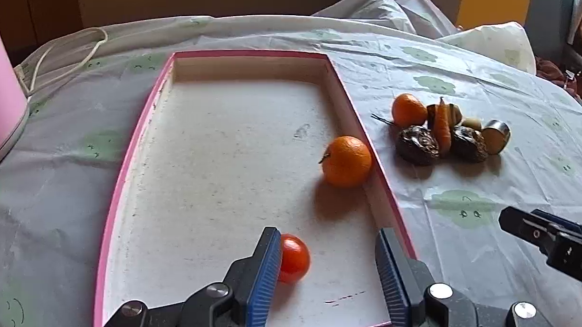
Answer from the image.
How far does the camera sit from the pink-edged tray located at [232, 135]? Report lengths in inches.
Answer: 10.0
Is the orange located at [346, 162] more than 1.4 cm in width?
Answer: Yes.
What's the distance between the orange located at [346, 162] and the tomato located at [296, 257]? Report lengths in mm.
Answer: 80
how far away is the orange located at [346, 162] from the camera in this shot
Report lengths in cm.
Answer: 21.1
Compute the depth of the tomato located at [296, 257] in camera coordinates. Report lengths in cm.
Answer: 15.8
